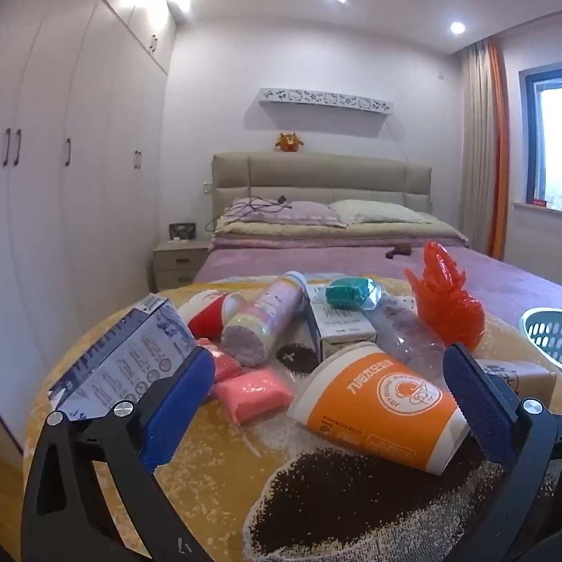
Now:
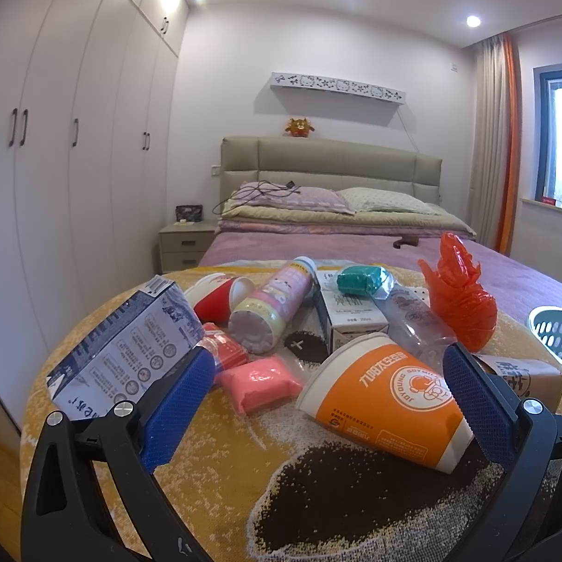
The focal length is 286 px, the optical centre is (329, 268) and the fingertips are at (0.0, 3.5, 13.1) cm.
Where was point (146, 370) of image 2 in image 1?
[143, 384]
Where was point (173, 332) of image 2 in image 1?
[168, 347]
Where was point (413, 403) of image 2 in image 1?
[399, 408]
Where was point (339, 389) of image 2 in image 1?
[328, 397]
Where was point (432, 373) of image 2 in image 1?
[419, 378]
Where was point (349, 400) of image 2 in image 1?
[338, 407]
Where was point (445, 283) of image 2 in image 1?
[431, 291]
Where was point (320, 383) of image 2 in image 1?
[310, 392]
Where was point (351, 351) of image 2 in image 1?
[339, 360]
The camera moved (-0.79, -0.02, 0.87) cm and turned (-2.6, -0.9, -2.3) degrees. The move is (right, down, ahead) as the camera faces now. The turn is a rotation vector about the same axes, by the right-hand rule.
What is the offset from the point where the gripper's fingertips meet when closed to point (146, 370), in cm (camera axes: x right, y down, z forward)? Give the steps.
Match in image 1: (143, 384)
Lens distortion: too large to triangulate
Depth: about 16.6 cm
Right of the camera: about -13.3 cm
Down from the camera: about 7.4 cm
Offset = (right, down, depth) - fingertips = (-13.3, 7.4, 16.6) - (0.0, 3.5, 13.1) = (-13.3, 3.9, 3.5) cm
Between the fingers? no
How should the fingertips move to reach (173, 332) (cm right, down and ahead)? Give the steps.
Match in image 1: (168, 347)
Lens distortion: too large to triangulate
Depth: about 18.5 cm
Right of the camera: about -11.6 cm
Down from the camera: about 4.7 cm
Offset = (right, down, depth) - fingertips = (-11.6, 4.7, 18.5) - (0.0, 3.5, 13.1) = (-11.6, 1.2, 5.4) cm
Between the fingers? no
